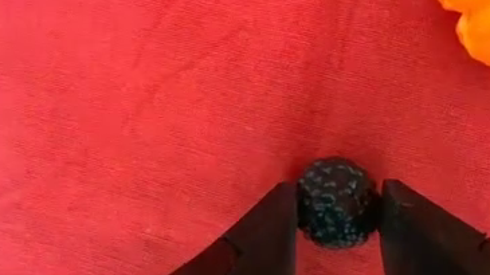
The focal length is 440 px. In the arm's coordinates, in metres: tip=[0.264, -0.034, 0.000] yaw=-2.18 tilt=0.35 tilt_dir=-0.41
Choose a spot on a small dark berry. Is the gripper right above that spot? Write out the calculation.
Small dark berry: pixel (336, 200)
Going straight down, the gripper lands at: (326, 199)
Gap right in the image ≈ 0.002 m
Gap up in the image ≈ 0.002 m
Image right, in the arm's axes = (cos(yaw), sin(yaw)) = (cos(-2.18), sin(-2.18)) = (-0.572, -0.820)
Image up, in the arm's axes = (-sin(yaw), cos(yaw)) = (0.820, -0.572)
Move = gap right × image right + gap up × image up = 0.002 × (-0.572, -0.820) + 0.002 × (0.820, -0.572) = (0.000, -0.003) m
New position = tip + move = (0.264, -0.034) + (0.000, -0.003) = (0.264, -0.037) m
Length of the move = √(0.000² + (-0.003)²) = 0.003 m
Lined up (within 0.02 m)? 0.003 < 0.02, so yes
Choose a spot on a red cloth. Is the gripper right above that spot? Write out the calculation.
Red cloth: pixel (95, 79)
Going straight down, the gripper lands at: (326, 199)
Gap right in the image ≈ -0.061 m
Gap up in the image ≈ 0.031 m
Image right, in the arm's axes = (cos(yaw), sin(yaw)) = (cos(-2.18), sin(-2.18)) = (-0.572, -0.820)
Image up, in the arm's axes = (-sin(yaw), cos(yaw)) = (0.820, -0.572)
Move = gap right × image right + gap up × image up = -0.061 × (-0.572, -0.820) + 0.031 × (0.820, -0.572) = (0.060, 0.032) m
New position = tip + move = (0.264, -0.034) + (0.060, 0.032) = (0.324, -0.002) m
Length of the move = √(0.060² + 0.032²) = 0.068 m
Lined up (within 0.02 m)? 0.068 ≥ 0.02, so no
